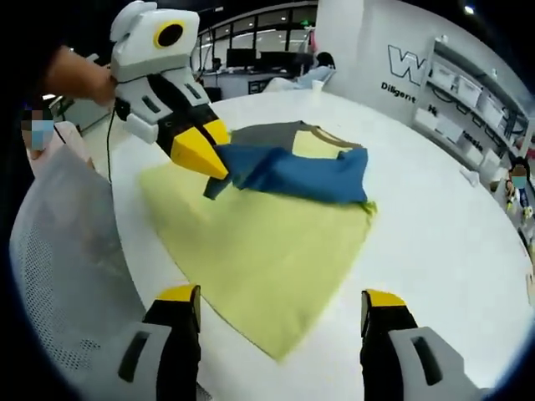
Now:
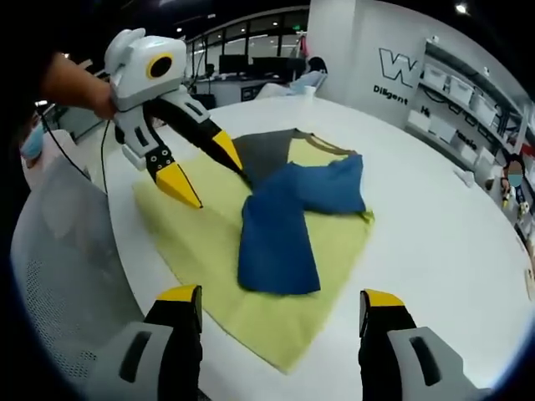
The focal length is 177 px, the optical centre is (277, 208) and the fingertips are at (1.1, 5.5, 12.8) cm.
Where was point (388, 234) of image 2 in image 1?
[390, 227]
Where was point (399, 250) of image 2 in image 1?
[400, 243]
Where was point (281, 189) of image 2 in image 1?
[282, 179]
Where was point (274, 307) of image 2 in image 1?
[272, 296]
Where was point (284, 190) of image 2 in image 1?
[286, 180]
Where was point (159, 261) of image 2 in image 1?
[160, 248]
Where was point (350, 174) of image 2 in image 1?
[354, 166]
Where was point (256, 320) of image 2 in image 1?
[252, 308]
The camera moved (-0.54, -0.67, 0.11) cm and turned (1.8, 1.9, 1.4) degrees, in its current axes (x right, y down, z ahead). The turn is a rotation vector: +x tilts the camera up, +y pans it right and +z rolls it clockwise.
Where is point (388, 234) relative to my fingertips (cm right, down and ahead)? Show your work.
Same point in image 1: (390, 227)
Lens distortion: too large to triangulate
Depth by eye: about 23.0 cm
Right of the camera: about 16.9 cm
Down from the camera: about 3.9 cm
Offset = (right, down, depth) - fingertips = (16.9, 3.9, 23.0) - (1.1, 5.5, 12.8) = (15.8, -1.6, 10.2) cm
If I closed now, would that point be between the fingertips? no
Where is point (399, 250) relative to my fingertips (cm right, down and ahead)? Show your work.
Same point in image 1: (400, 243)
Lens distortion: too large to triangulate
Depth by eye: about 21.0 cm
Right of the camera: about 17.9 cm
Down from the camera: about 6.1 cm
Offset = (right, down, depth) - fingertips = (17.9, 6.1, 21.0) - (1.1, 5.5, 12.8) = (16.8, 0.6, 8.2) cm
If I closed now, would that point be between the fingertips? no
